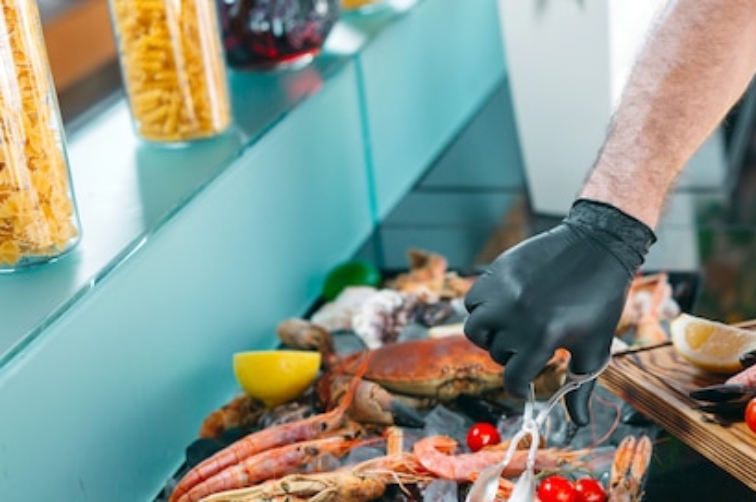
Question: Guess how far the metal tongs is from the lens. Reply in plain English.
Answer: 134 centimetres, roughly.

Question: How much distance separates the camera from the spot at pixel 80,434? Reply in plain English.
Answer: It's 137 centimetres away.

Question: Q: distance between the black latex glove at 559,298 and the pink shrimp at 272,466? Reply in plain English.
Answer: Close to 26 centimetres.

